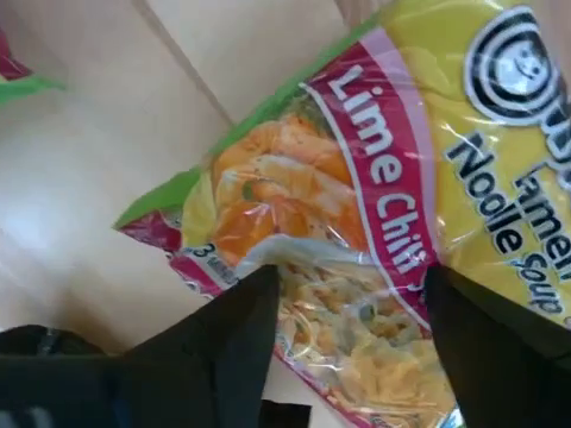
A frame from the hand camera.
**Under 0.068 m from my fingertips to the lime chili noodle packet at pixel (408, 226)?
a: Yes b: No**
a

